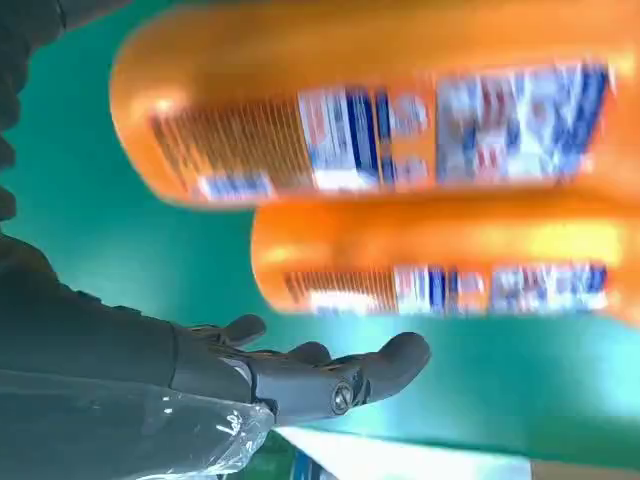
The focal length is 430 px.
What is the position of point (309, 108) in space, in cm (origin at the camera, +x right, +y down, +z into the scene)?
(-0.4, -4.7, 15.4)

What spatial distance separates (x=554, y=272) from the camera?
20.6 cm

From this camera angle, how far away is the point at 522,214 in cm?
20.0

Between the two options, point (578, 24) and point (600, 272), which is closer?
point (578, 24)

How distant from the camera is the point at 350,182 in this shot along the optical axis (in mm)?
178

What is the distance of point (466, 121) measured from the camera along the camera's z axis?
0.150 m

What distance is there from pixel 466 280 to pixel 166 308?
1.105 ft

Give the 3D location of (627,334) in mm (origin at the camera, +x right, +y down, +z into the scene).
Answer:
(242, 75, 342)

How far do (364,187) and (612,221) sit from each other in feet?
0.373

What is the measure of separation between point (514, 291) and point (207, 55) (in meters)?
0.178

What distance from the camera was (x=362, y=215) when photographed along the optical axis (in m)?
0.218

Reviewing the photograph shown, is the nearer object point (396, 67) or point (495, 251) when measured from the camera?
point (396, 67)

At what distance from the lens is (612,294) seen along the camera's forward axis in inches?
8.25

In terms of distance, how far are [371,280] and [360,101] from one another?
106mm

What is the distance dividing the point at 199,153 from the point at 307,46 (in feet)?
0.199

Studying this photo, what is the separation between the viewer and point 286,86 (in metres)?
0.152

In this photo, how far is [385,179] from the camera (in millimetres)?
174

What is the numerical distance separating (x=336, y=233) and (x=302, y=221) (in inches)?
0.78

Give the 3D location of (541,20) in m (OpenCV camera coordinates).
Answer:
(0.067, -0.067, 0.131)

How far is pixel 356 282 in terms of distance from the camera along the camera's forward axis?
232mm

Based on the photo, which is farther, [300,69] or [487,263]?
[487,263]
